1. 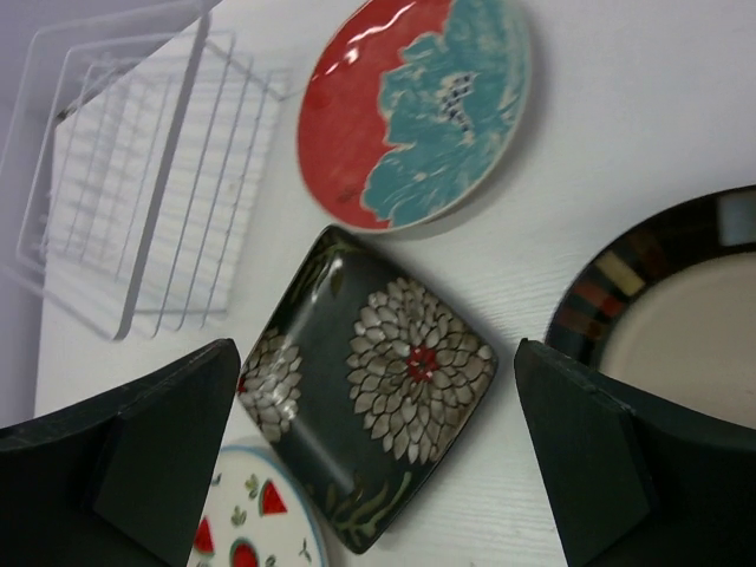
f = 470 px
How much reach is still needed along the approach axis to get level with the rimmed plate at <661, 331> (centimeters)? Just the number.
7.0
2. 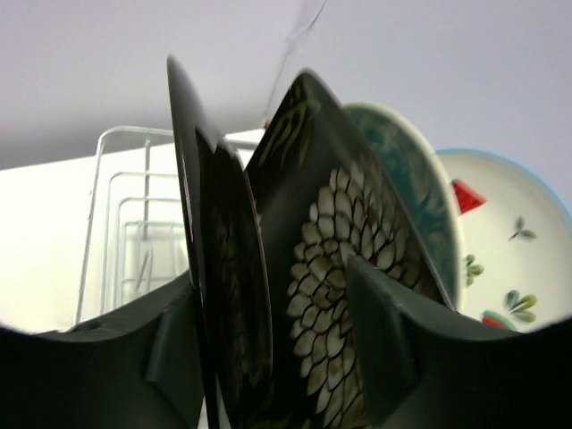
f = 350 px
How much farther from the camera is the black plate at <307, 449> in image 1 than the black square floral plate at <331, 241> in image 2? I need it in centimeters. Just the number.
19.3
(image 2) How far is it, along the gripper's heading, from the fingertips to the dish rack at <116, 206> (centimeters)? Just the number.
15.4
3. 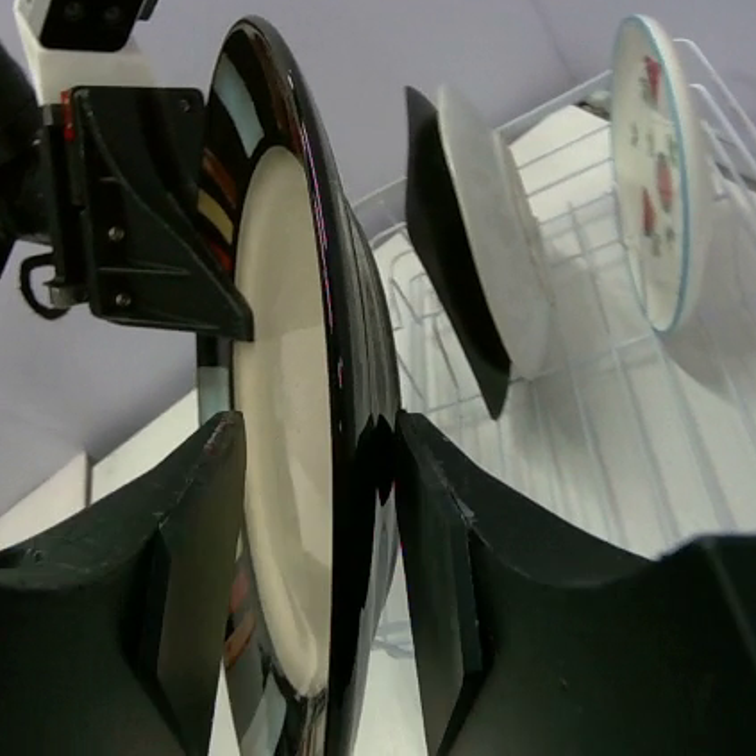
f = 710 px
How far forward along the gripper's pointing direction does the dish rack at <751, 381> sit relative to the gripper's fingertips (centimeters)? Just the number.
18.3
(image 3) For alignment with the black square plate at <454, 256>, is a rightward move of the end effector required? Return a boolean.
true
